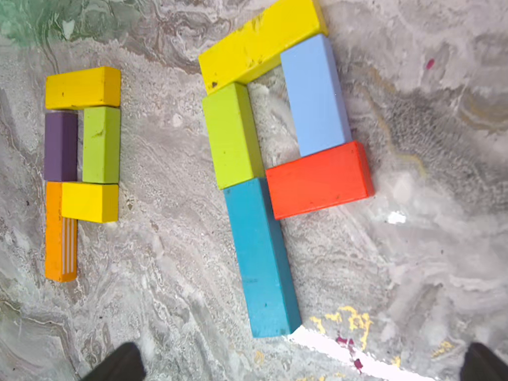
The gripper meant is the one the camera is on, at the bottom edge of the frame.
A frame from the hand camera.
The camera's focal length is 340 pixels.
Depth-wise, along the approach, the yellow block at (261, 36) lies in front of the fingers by 16.0 cm.
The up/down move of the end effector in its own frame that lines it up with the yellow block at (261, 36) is 6.5 cm up.
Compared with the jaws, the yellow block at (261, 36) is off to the left.
